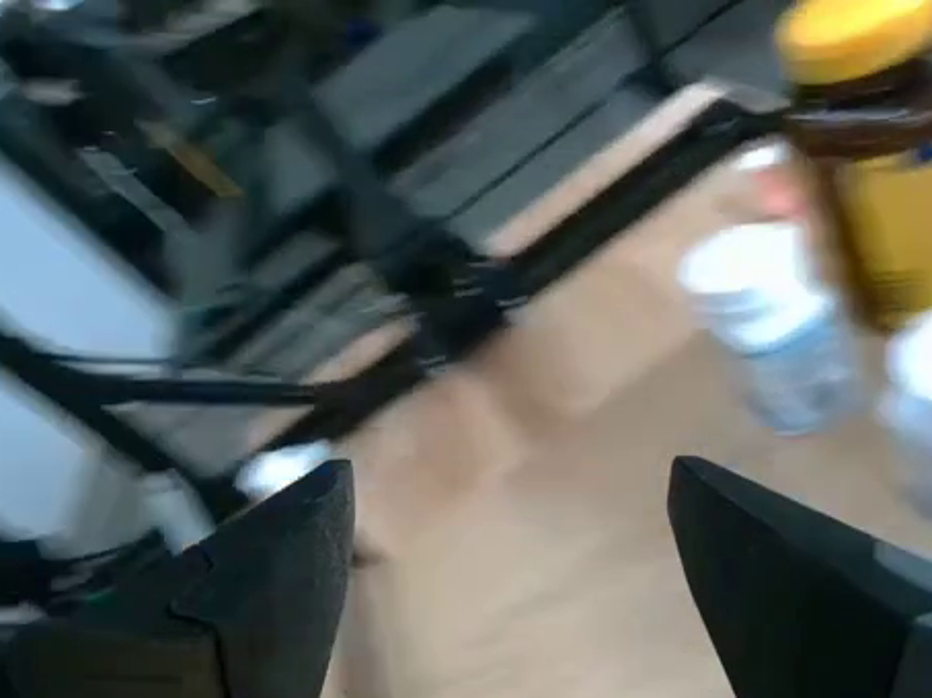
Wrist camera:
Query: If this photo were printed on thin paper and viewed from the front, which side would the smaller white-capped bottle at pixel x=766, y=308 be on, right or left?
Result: Right.
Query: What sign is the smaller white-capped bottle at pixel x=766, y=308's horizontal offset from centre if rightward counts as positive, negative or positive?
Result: Positive.
